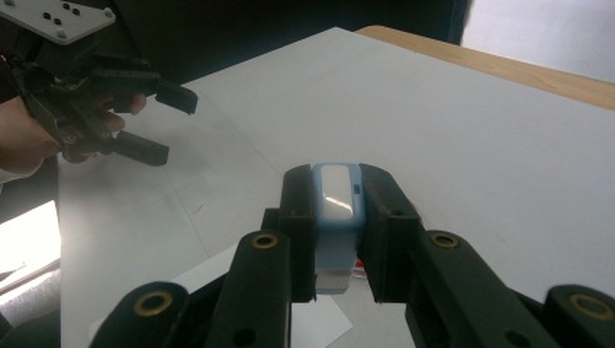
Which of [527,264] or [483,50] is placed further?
[483,50]

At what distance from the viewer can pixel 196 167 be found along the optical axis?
1.105 feet

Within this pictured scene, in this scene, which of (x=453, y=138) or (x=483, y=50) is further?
(x=483, y=50)

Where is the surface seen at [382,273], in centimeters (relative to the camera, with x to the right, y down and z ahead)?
(1.8, 2.4, 7.5)

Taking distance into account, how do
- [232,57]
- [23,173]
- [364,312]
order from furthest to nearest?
1. [232,57]
2. [23,173]
3. [364,312]

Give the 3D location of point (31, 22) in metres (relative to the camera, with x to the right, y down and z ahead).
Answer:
(-0.193, -0.106, 0.219)

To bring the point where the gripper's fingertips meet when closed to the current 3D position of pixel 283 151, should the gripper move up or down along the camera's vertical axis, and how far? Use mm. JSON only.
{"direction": "up", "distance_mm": 30}

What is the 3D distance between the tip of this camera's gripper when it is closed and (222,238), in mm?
174

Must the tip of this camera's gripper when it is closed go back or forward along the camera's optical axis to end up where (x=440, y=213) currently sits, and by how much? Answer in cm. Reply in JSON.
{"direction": "forward", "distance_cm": 13.5}

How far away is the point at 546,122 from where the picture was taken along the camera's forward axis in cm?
31.0

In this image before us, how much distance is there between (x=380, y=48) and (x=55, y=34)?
1.360 feet

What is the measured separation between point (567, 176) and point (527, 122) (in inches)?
3.11

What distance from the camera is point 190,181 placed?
1.051 ft

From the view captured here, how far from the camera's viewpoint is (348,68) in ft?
1.51

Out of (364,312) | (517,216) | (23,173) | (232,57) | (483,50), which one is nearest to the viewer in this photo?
(364,312)

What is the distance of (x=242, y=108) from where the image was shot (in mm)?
418

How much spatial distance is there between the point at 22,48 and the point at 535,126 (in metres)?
0.44

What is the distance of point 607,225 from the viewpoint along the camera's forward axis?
219 millimetres

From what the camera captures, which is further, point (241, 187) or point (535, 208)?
point (241, 187)

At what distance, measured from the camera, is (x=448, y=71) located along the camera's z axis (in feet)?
1.35

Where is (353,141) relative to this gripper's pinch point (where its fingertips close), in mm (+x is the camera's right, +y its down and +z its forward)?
(40, -40, 220)

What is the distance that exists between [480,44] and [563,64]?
1.202 feet

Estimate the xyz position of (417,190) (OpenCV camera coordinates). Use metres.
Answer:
(0.094, 0.015, 0.269)

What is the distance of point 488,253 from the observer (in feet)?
0.71

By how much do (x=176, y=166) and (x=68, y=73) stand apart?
126 millimetres

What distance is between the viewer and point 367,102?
385mm

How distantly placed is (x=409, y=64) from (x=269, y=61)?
0.22 m
